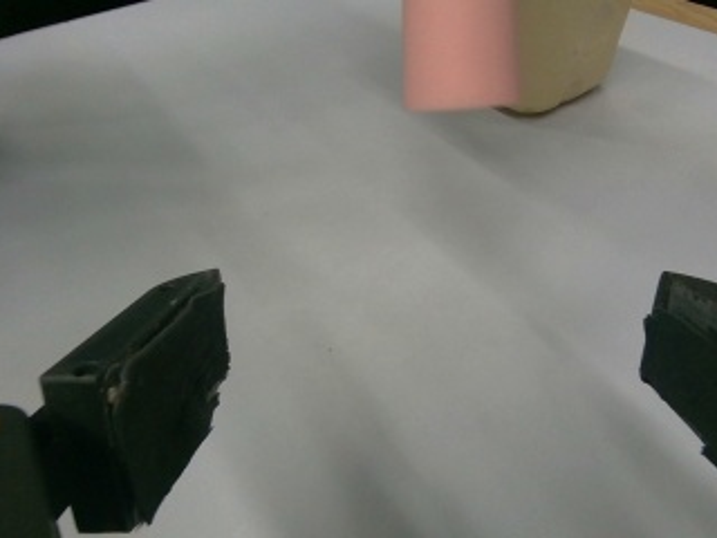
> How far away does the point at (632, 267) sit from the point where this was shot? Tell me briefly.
Its depth is about 205 mm.
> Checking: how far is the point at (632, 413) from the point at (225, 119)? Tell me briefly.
Roughly 283 mm.
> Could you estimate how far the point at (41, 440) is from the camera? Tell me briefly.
64 mm, roughly.
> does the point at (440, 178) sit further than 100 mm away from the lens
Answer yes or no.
Yes
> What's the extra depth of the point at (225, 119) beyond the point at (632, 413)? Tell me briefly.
It's 159 mm deeper.
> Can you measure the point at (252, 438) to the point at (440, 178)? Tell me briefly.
Around 160 mm, point to point.
